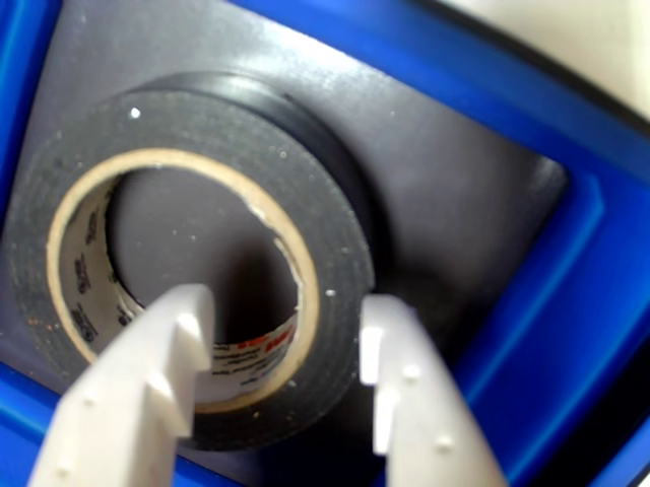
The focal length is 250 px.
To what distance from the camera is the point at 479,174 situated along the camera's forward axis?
0.115 meters

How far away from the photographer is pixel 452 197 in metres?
0.118

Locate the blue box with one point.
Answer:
(570, 264)

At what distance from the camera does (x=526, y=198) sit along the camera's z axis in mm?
116

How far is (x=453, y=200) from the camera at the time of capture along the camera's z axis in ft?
0.390

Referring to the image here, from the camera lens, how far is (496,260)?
124mm

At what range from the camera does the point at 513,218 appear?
0.388ft

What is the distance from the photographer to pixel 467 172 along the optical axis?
0.115 metres

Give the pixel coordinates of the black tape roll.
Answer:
[193, 253]

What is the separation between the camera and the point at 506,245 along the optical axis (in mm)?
122
